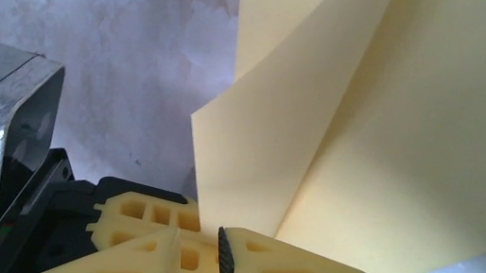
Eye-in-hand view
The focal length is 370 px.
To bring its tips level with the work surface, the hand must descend 0.055 m.
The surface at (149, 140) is 0.000 m above the work surface.
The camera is 0.114 m above the work surface.
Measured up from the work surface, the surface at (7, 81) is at 0.090 m.
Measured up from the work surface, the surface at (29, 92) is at 0.086 m.
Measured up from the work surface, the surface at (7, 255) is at 0.086 m.
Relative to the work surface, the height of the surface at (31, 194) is 0.070 m.
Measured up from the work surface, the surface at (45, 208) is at 0.070 m.
